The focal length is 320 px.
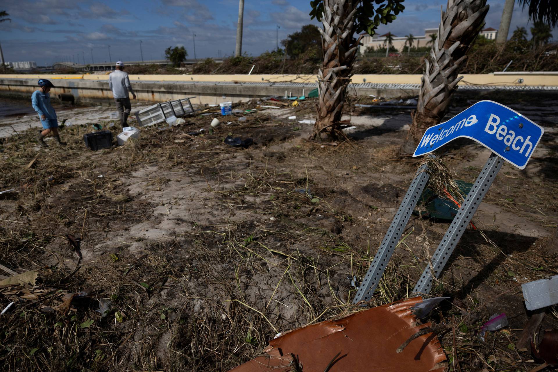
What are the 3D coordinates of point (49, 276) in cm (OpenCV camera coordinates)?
(-191, 75, 265)

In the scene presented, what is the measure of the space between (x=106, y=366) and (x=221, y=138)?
514cm

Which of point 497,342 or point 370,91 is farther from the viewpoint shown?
point 370,91

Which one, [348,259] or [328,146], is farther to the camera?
[328,146]

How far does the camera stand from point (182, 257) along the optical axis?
113 inches

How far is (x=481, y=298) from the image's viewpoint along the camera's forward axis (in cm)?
237

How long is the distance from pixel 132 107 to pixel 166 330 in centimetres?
1291

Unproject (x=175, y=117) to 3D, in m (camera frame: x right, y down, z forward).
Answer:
(-2.85, -1.90, 8.84)

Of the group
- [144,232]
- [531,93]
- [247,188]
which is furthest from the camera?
[531,93]

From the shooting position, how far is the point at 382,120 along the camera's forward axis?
753 centimetres

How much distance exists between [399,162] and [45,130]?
6939 mm

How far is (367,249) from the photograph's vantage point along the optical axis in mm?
2943

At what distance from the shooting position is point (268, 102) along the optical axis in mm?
10484

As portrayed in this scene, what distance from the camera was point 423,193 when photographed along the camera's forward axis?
7.82 ft

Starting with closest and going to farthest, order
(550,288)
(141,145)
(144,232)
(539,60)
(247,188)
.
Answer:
(550,288)
(144,232)
(247,188)
(141,145)
(539,60)

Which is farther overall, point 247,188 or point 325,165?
point 325,165

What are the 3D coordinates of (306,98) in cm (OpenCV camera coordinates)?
(90, -287, 1051)

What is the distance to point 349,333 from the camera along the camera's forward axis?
1952mm

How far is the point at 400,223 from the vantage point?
205 cm

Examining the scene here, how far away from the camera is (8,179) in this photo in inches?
190

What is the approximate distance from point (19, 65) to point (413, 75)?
96067 millimetres

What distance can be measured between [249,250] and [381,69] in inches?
519

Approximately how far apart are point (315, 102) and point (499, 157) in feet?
25.6
